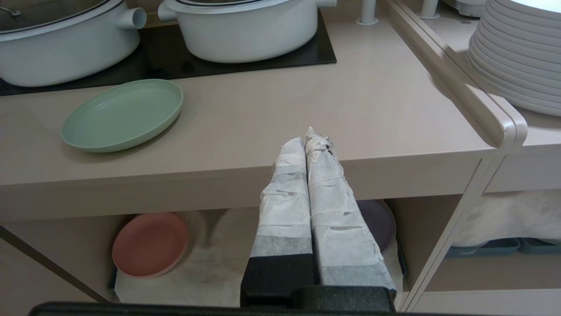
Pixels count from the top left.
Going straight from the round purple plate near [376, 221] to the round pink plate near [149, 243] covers 605 mm.
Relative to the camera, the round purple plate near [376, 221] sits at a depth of 708 mm.
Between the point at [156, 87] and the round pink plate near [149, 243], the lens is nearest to the point at [156, 87].
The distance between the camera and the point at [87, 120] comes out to 469 mm.
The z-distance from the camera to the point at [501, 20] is 361 mm.
